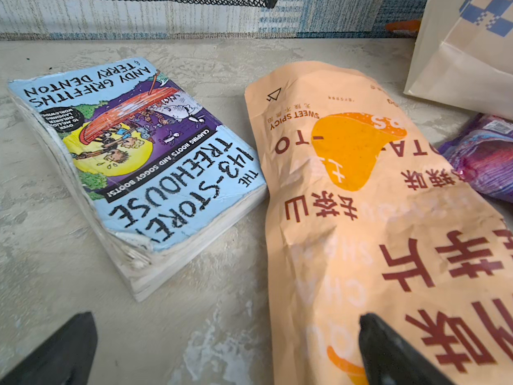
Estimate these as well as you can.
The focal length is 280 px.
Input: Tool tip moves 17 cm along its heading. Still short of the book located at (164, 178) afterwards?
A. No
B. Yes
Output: A.
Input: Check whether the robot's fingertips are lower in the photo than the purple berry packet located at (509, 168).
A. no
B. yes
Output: B.
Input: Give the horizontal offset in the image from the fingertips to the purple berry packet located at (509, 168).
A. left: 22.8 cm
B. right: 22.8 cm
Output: B.
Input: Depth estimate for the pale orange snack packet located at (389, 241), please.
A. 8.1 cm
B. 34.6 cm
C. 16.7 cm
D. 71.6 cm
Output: C.
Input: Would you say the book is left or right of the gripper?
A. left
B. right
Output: A.
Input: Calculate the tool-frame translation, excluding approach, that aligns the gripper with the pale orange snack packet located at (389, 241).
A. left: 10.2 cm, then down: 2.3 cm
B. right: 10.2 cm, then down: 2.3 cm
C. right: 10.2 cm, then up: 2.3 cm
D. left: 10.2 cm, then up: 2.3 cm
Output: B.
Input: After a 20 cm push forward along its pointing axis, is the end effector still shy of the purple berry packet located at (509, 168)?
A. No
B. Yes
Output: A.
